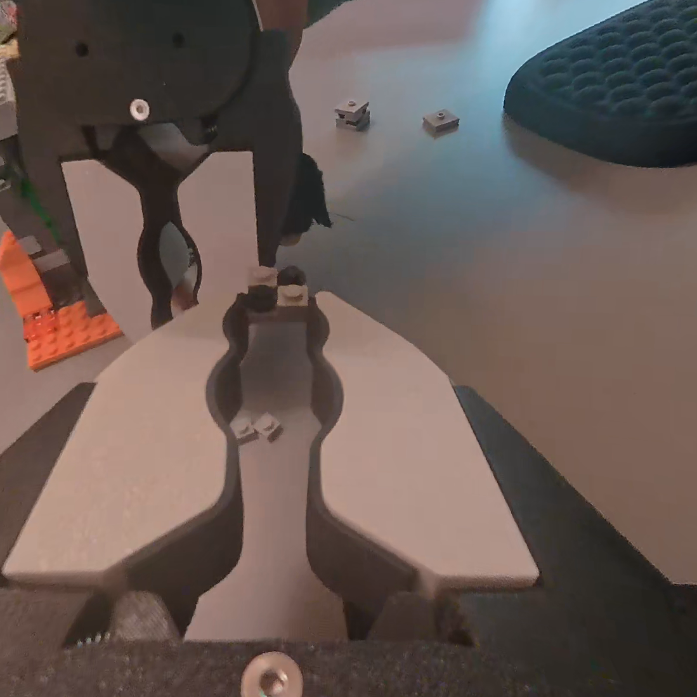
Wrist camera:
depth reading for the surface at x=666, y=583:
14.5cm
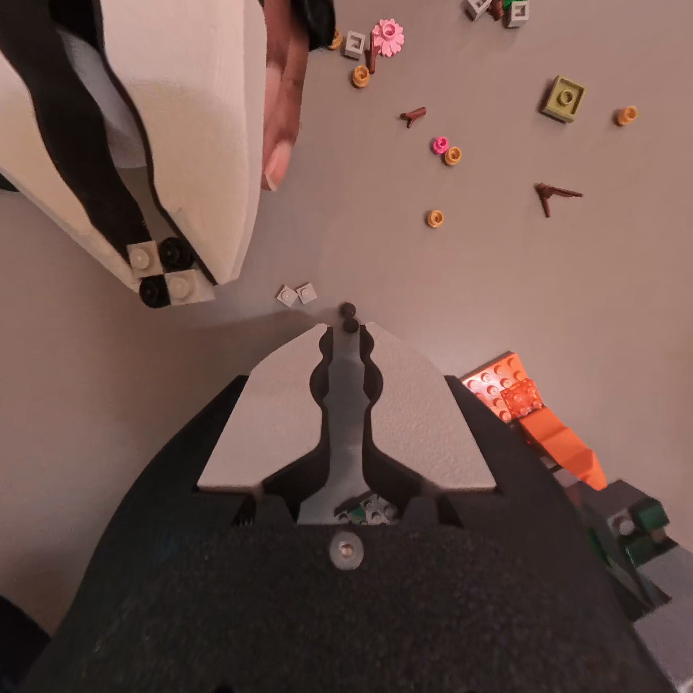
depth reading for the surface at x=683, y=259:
15.7cm
